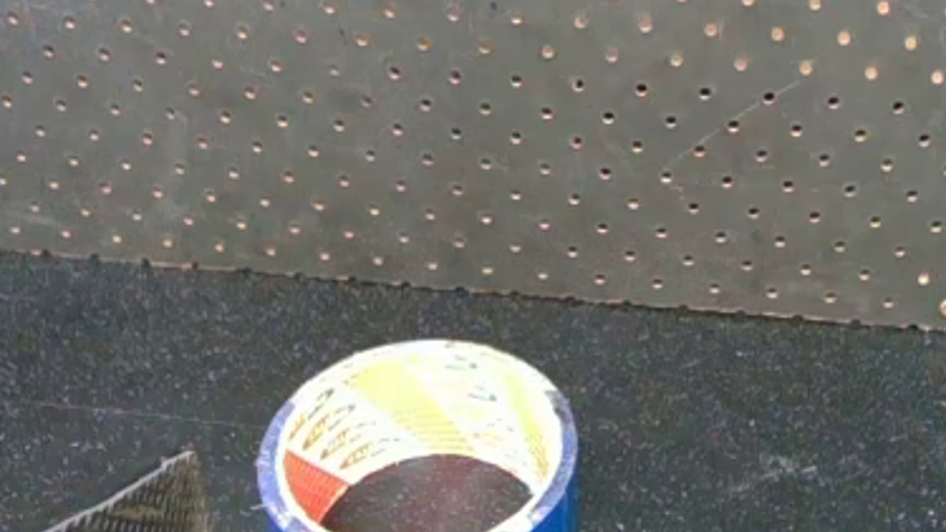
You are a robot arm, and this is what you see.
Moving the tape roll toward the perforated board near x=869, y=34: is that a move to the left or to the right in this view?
right
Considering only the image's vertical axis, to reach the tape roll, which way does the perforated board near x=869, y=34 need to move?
down
